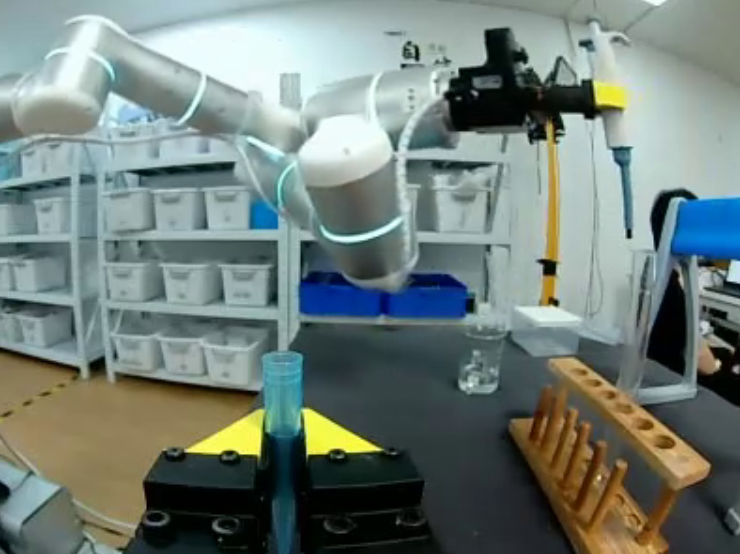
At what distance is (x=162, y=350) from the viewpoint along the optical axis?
78.89 inches

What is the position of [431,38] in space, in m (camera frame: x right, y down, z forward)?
(0.494, -1.602, 2.348)

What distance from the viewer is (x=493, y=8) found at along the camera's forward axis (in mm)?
2315

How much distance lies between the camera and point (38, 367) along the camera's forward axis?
2.01 m

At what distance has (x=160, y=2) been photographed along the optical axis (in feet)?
6.67

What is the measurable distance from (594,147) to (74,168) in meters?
3.46

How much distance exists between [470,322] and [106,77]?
1.89 m

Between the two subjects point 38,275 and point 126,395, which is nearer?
point 126,395

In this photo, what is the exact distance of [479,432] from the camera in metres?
0.41

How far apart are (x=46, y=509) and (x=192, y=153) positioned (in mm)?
1906

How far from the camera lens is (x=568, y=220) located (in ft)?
7.96

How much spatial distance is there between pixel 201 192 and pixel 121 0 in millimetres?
1682

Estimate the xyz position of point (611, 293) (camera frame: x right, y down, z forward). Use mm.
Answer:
(1757, 125, 2469)

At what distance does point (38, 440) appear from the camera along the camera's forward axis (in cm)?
124.1

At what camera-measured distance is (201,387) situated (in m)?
2.16

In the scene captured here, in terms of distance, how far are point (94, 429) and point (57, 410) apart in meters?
0.34

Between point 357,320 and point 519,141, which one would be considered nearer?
point 357,320

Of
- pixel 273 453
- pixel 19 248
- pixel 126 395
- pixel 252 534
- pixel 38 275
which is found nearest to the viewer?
pixel 252 534

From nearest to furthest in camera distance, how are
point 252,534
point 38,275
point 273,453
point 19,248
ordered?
1. point 252,534
2. point 273,453
3. point 38,275
4. point 19,248

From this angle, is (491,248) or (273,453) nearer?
(273,453)

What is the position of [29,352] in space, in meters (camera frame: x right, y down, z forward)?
(-2.386, 0.572, 2.016)

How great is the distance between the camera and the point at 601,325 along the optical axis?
29.10 inches

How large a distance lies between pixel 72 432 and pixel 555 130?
112.75 inches
